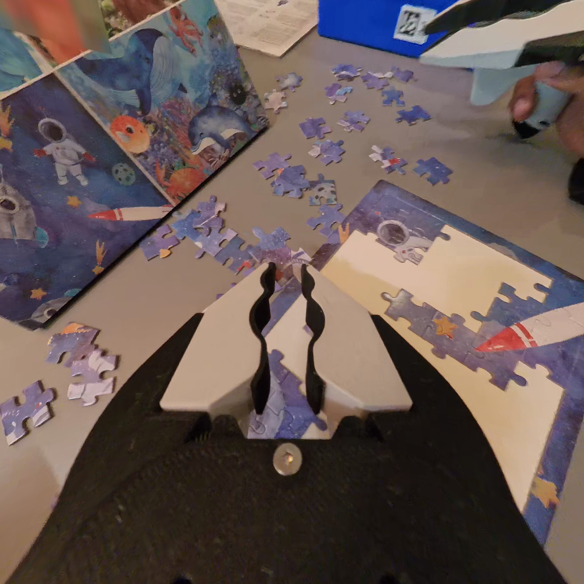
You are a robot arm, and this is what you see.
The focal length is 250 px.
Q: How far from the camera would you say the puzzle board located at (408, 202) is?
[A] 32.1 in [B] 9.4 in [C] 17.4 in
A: B
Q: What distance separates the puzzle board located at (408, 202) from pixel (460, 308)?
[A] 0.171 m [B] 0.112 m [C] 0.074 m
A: B
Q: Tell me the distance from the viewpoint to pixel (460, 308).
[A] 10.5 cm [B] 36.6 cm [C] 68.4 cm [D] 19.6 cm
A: D
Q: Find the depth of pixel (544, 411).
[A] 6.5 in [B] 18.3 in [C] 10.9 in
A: A
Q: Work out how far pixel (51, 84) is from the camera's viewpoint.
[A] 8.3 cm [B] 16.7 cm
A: B
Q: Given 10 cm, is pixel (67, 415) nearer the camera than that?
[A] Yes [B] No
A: B
